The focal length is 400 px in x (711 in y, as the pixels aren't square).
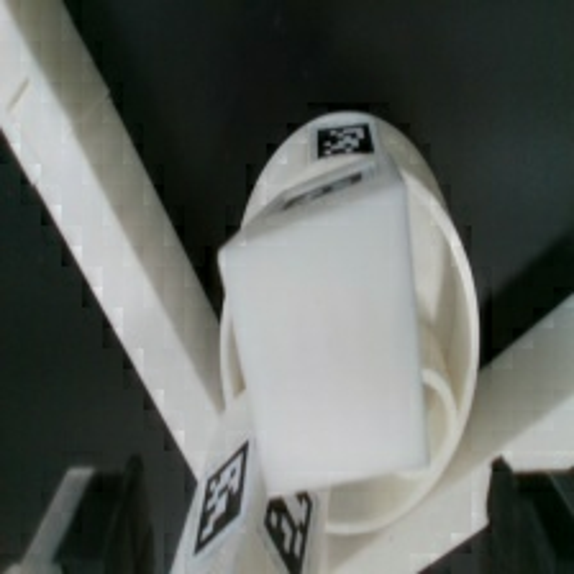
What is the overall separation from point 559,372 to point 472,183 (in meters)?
0.06

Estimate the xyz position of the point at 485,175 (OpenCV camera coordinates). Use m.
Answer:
(0.081, -0.025, 0.169)

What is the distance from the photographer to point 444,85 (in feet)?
0.53

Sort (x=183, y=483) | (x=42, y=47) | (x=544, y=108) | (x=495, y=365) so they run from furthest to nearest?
(x=183, y=483) > (x=495, y=365) > (x=544, y=108) > (x=42, y=47)

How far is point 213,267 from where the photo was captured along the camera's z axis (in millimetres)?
184

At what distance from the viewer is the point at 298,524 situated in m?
0.14

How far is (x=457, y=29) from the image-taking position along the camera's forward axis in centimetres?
15.5

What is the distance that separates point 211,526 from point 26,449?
141mm

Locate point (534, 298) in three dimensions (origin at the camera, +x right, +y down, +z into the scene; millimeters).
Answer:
(109, 4, 183)

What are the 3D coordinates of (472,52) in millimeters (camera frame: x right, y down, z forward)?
(70, -50, 157)

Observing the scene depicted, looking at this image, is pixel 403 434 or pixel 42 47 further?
pixel 42 47

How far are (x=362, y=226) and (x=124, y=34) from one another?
0.13 metres

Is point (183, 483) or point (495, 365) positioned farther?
point (183, 483)

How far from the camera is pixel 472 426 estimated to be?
181 millimetres

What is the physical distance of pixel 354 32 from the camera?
156mm

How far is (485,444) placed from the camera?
173 millimetres

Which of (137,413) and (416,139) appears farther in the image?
(137,413)

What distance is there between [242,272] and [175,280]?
99 millimetres

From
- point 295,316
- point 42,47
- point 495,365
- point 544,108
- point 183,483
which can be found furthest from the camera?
point 183,483

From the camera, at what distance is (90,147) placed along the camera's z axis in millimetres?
146

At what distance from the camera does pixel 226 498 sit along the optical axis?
5.47 inches

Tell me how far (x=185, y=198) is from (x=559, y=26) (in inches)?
6.03

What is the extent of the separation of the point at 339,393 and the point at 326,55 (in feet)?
0.33
